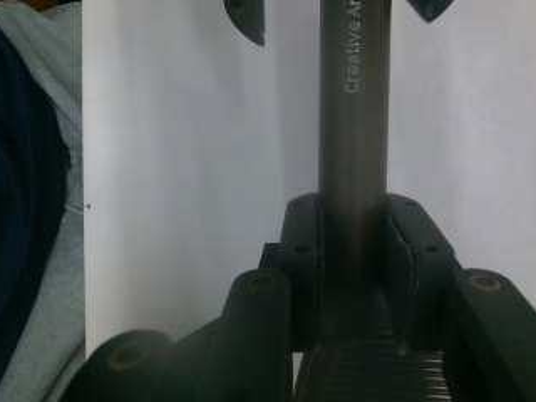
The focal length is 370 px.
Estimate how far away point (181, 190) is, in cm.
15.7
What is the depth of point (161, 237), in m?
0.156
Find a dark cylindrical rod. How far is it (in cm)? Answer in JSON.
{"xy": [354, 19], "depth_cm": 7.7}
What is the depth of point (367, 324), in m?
0.083
